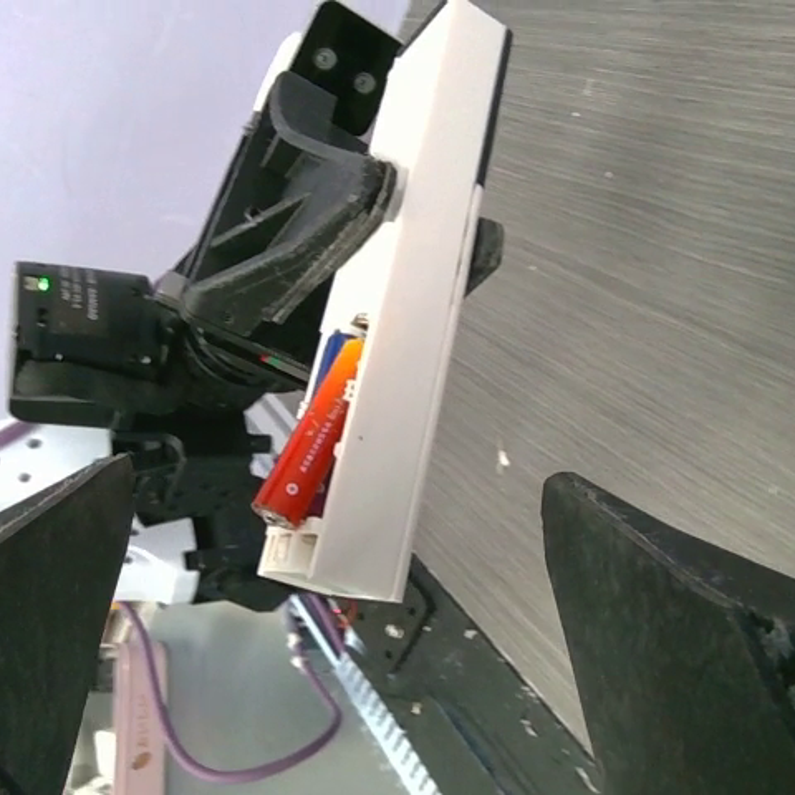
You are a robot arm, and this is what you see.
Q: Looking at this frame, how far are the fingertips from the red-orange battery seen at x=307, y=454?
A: 1.0 centimeters
